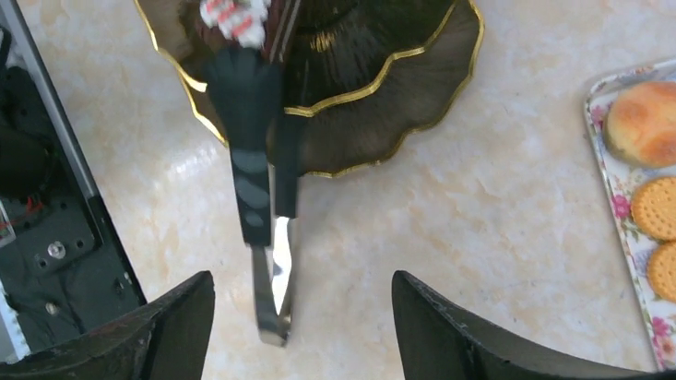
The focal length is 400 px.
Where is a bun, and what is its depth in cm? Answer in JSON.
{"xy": [654, 124], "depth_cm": 28.1}
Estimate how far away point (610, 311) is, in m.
0.312
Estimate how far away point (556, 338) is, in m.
0.316
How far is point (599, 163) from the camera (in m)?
0.307
